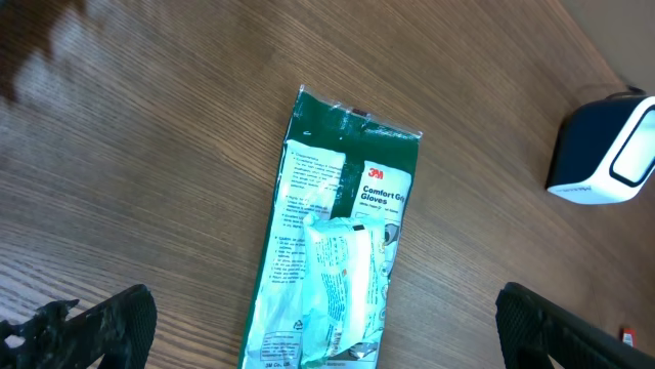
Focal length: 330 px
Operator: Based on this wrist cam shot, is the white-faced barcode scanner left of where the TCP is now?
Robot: no
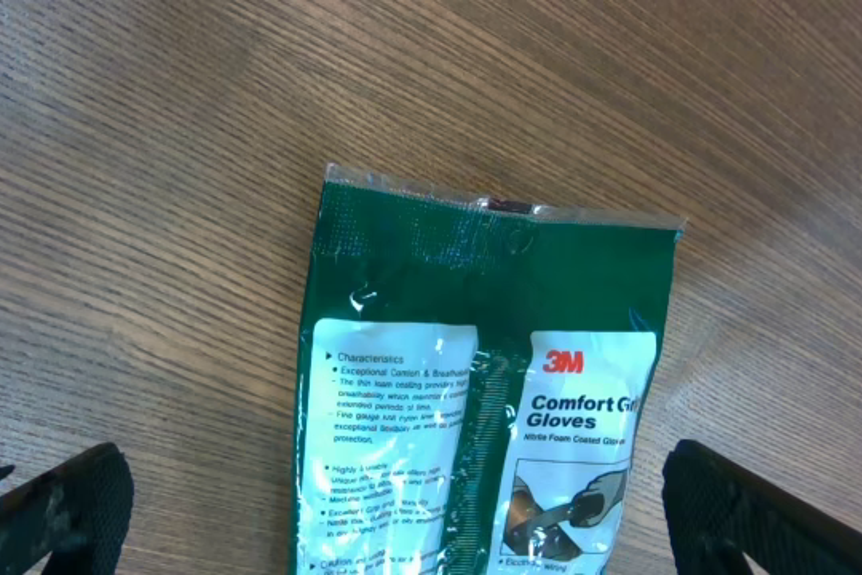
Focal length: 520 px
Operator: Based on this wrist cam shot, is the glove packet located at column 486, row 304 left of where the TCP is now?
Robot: no
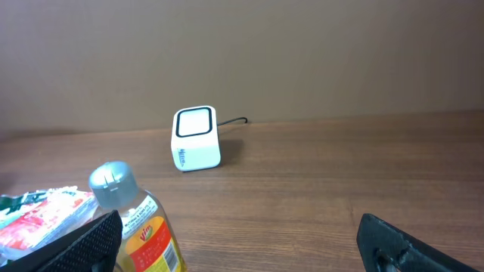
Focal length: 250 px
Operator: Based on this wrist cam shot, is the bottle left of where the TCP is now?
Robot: yes
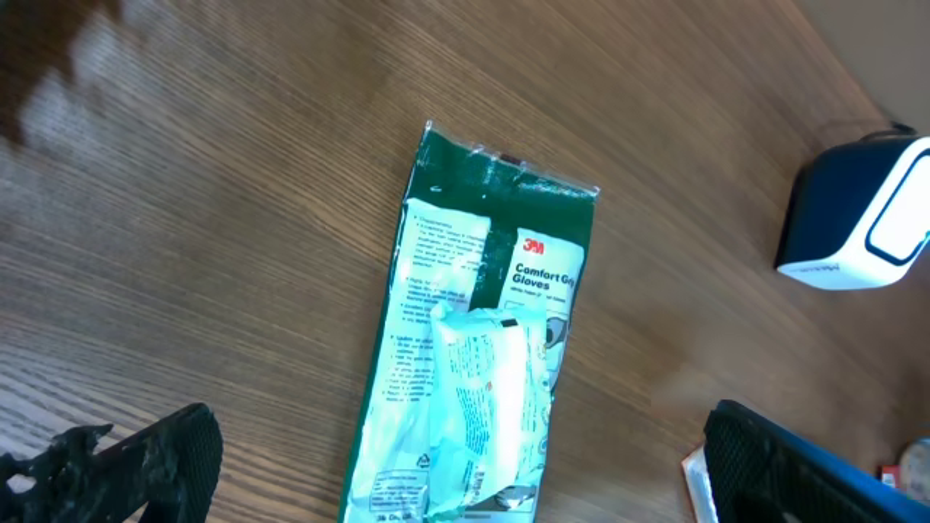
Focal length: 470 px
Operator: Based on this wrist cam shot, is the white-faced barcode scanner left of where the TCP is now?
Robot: no
